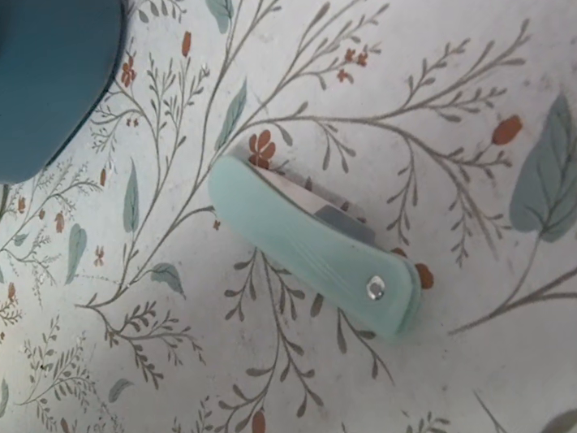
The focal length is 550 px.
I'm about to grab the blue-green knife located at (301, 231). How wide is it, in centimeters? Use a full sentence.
A gripper closing on the blue-green knife located at (301, 231) needs an opening of about 2.5 centimeters.

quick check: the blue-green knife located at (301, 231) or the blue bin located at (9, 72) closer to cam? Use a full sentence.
In this photo, of the blue-green knife located at (301, 231) and the blue bin located at (9, 72), the one closer to the camera is the blue-green knife.

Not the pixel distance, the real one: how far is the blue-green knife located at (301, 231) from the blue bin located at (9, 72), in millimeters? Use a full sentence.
Going straight from the blue-green knife located at (301, 231) to the blue bin located at (9, 72) covers 153 millimeters.

